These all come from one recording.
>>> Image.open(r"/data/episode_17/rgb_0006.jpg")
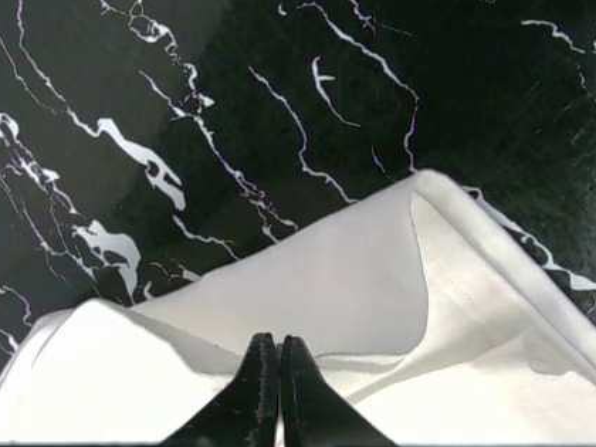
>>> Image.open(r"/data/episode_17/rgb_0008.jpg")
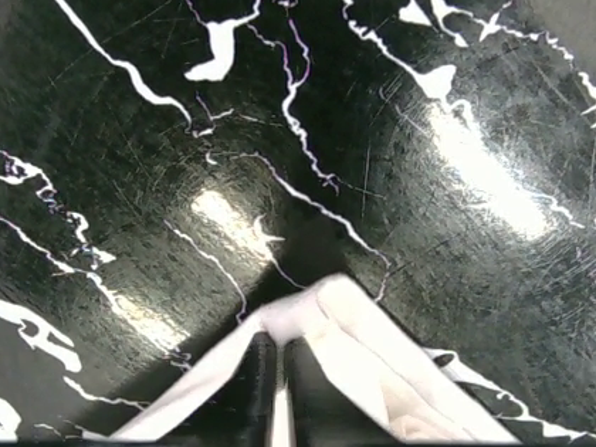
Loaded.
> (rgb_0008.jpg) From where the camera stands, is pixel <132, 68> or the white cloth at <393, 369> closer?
Pixel <132, 68> is nearer the lens.
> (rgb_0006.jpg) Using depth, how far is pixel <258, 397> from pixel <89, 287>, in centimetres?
They're about 21.2cm apart.
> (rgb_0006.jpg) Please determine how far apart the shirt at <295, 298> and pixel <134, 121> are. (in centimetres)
Straight line: 10.0cm.
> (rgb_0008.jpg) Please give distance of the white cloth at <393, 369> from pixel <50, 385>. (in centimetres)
I'd say 11.7cm.
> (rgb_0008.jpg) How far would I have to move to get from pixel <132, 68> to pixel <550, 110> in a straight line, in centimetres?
About 9.6cm.
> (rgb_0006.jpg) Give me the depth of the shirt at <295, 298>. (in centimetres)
I'd say 23.6cm.
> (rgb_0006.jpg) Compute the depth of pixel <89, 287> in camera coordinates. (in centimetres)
The depth is 28.4cm.
